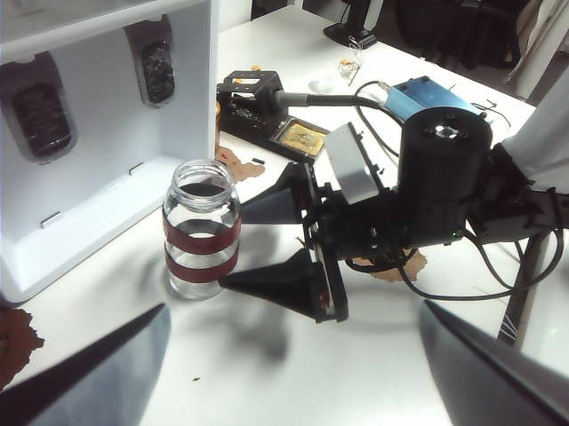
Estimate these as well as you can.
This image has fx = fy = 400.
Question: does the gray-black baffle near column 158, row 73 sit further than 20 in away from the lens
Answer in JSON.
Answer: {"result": false}

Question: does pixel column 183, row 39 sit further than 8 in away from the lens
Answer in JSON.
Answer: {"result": true}

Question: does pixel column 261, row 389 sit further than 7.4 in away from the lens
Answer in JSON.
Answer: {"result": true}

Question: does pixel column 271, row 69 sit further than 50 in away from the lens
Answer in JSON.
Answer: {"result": false}

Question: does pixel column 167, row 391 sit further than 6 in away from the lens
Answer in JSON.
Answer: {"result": true}

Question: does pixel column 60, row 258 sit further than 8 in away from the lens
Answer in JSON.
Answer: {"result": true}

